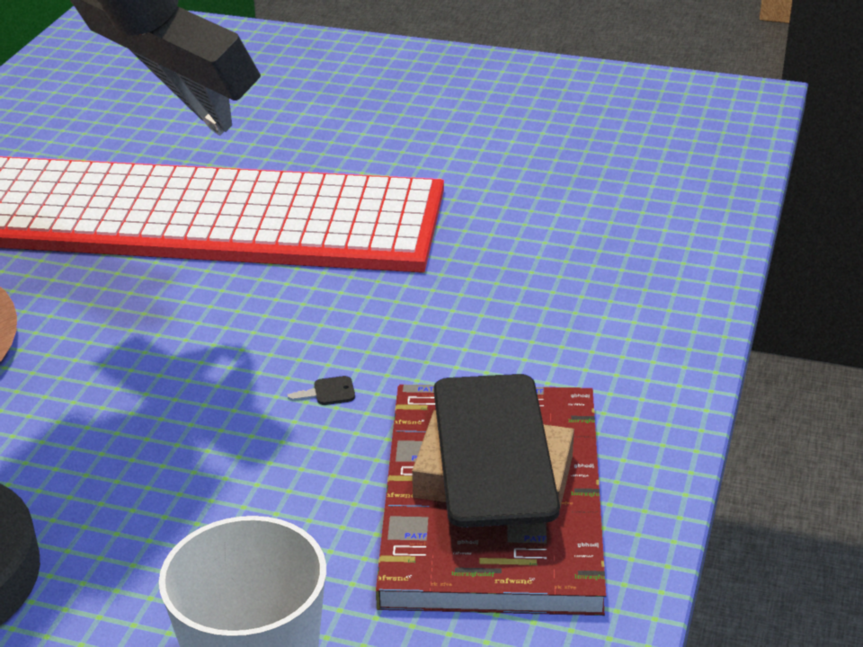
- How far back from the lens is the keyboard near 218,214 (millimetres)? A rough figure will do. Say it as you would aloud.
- One thousand two hundred fifty-six millimetres
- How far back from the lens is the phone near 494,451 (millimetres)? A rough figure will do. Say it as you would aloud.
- Nine hundred forty-nine millimetres
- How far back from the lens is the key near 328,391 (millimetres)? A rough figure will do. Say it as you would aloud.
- One thousand seventy-six millimetres
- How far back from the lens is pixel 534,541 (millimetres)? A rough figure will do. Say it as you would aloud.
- Nine hundred twenty-nine millimetres
